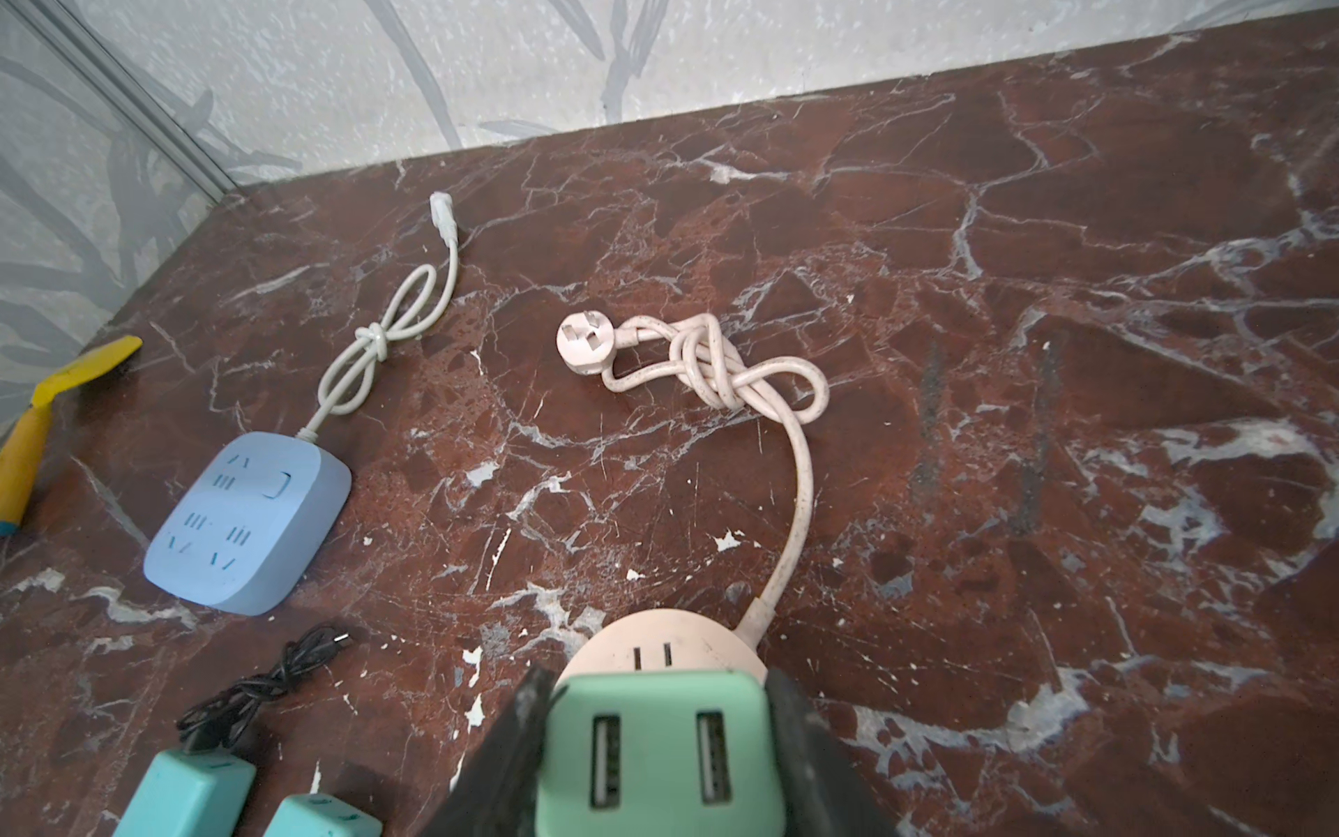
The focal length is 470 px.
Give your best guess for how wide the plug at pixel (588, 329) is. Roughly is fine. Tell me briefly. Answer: Looks like 36 millimetres.
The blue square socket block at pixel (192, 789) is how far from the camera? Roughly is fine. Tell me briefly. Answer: 207 millimetres.
